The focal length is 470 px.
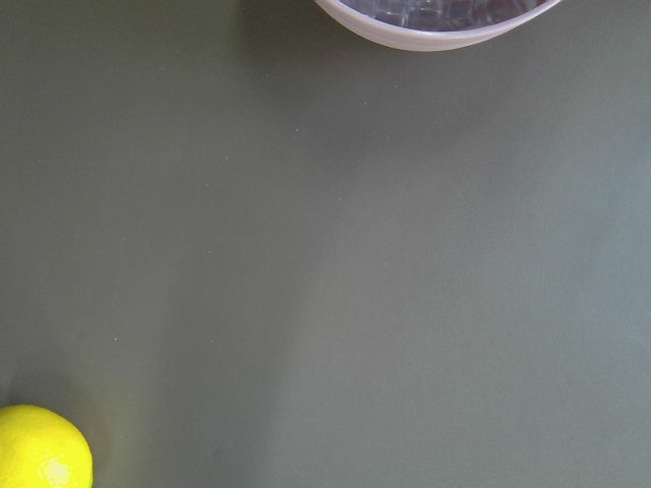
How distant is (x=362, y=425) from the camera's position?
13.45 inches

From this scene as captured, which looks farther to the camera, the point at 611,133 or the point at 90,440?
the point at 90,440

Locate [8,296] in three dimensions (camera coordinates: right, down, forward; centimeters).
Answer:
(-23.6, 4.0, 34.7)

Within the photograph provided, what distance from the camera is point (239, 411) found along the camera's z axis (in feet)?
1.13

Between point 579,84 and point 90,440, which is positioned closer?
point 579,84

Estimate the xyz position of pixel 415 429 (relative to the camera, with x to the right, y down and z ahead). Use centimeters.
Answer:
(6.4, 13.6, 34.0)

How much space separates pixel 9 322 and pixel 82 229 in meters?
0.09

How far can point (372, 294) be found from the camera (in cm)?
33.8

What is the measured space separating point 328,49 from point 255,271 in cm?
16.7

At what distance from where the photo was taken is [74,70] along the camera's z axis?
339mm

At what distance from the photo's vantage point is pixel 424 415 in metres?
0.34

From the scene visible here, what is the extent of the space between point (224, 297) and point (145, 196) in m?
0.09

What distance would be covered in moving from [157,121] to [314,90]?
11.6 centimetres

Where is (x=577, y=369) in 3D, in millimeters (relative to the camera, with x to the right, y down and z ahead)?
(179, 91, 335)

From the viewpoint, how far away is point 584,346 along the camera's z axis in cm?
33.4

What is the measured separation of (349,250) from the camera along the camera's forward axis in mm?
338

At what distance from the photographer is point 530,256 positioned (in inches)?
13.12

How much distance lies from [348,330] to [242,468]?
0.422 feet

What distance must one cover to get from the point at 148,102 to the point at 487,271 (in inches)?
10.71

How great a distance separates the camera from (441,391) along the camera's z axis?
0.34 metres
